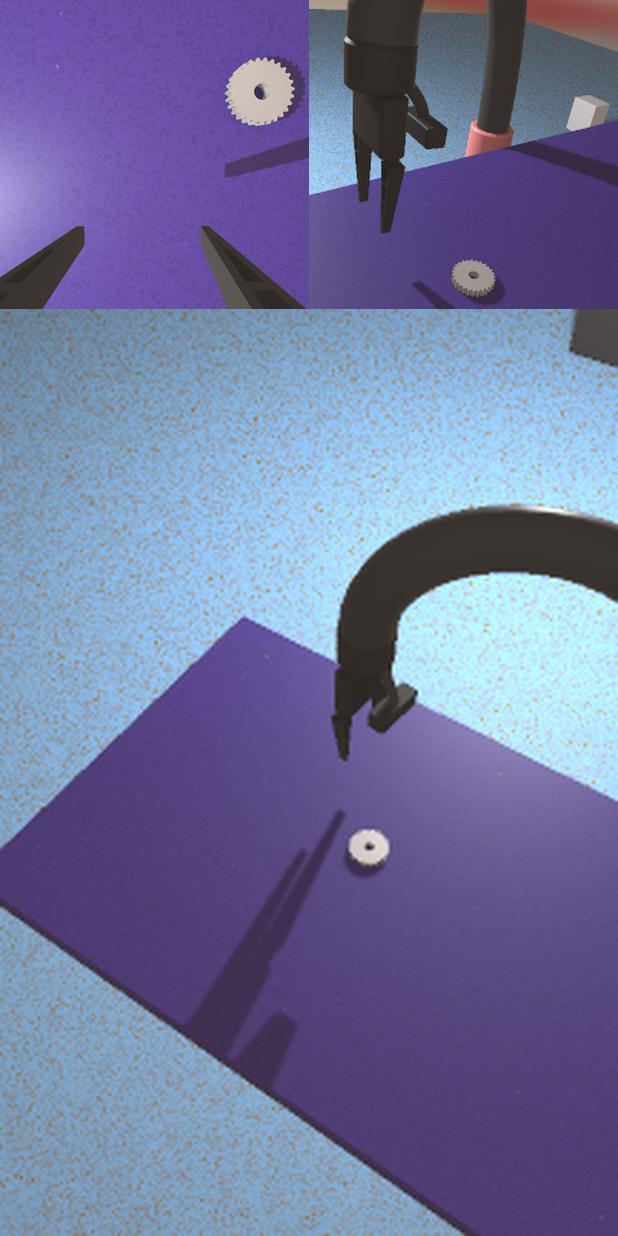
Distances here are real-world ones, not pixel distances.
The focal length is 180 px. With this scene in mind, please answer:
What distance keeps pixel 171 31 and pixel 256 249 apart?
0.20 metres

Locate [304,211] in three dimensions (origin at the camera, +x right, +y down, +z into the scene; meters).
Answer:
(0.129, 0.049, 0.157)

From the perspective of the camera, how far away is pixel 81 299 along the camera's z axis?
0.511ft

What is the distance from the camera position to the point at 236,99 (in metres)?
0.14

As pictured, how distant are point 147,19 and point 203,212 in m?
0.16

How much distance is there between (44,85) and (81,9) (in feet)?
0.22

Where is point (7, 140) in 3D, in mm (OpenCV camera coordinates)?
(-118, -12, 148)

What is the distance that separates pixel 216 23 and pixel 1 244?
0.822 ft

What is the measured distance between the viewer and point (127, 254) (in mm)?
155

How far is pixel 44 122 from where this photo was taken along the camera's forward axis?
0.484ft

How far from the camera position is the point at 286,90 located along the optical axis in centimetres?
14.3

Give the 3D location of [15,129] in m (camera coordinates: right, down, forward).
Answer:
(-0.111, -0.020, 0.147)

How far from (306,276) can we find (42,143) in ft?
0.83

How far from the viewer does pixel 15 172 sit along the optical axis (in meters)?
0.15

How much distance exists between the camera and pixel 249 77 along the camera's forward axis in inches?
5.59

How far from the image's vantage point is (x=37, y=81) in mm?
146

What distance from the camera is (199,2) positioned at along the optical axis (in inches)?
5.76
